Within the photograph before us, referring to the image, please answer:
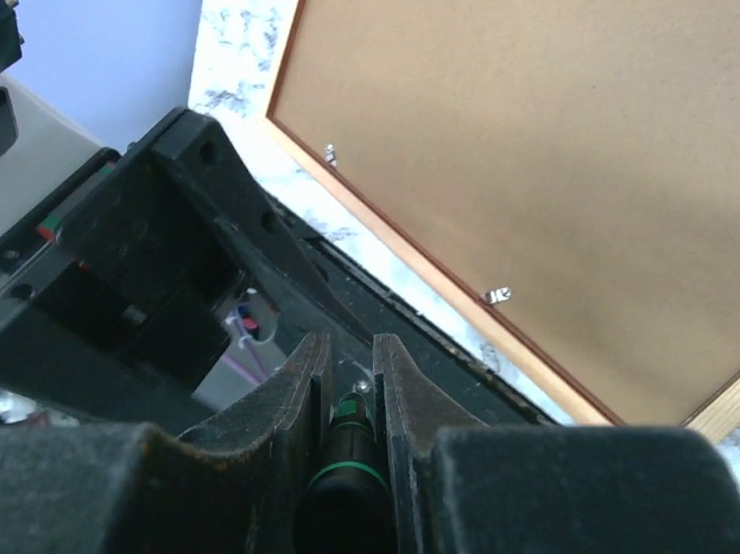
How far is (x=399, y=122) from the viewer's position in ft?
1.136

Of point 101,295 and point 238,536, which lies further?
point 101,295

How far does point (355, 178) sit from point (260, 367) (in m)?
0.254

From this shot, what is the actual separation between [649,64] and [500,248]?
0.403ft

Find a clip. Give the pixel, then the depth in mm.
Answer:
(499, 297), 296 mm

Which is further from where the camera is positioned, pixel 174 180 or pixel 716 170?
pixel 716 170

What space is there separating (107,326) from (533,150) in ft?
0.775

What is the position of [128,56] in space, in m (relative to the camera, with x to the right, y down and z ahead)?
(-0.300, -0.275, 0.580)

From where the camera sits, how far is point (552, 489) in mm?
31

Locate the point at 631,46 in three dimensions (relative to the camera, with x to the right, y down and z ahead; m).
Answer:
(0.131, -0.116, 0.231)

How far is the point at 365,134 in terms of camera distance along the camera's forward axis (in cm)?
37.6

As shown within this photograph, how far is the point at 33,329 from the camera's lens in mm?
131

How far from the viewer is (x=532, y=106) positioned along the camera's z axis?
0.887ft

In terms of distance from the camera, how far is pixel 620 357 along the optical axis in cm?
24.8

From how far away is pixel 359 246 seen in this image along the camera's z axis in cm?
39.9

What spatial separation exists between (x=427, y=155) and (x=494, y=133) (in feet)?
0.178

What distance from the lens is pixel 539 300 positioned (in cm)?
27.8

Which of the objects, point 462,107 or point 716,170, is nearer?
point 716,170
